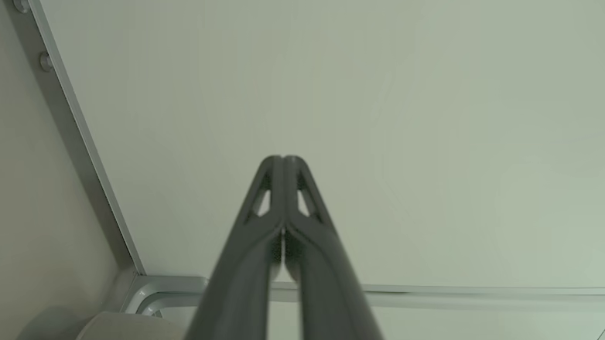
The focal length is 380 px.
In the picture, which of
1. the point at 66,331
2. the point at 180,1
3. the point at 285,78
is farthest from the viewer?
the point at 66,331

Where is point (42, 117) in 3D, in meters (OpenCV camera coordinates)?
(-0.478, -0.096, 0.647)

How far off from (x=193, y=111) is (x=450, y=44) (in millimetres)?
420

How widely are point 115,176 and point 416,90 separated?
58.1 centimetres

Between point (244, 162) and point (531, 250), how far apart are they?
57.9 centimetres

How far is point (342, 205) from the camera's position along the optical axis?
0.74 metres

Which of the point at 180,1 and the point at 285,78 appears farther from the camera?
the point at 285,78

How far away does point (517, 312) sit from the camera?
33.66 inches

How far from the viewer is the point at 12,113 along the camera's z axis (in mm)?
577

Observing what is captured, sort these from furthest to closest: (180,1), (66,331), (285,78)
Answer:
(66,331) > (285,78) > (180,1)

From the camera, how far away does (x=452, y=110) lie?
0.61m

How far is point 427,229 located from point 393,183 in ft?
0.44

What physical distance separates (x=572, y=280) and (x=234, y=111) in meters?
0.76

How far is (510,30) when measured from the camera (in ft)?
1.72

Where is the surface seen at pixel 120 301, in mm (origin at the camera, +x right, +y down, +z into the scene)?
(-450, 328, 912)

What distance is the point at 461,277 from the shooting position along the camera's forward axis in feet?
2.72

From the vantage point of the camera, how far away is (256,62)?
585mm

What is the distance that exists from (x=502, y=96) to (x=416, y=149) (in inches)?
5.93

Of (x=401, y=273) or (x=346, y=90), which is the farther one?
(x=401, y=273)

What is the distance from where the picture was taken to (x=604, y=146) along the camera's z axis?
614 millimetres

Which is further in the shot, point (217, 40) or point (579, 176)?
point (579, 176)

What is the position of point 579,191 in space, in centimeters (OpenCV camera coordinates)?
(47.2, 3.5, 66.8)

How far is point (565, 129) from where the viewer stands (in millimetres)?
603
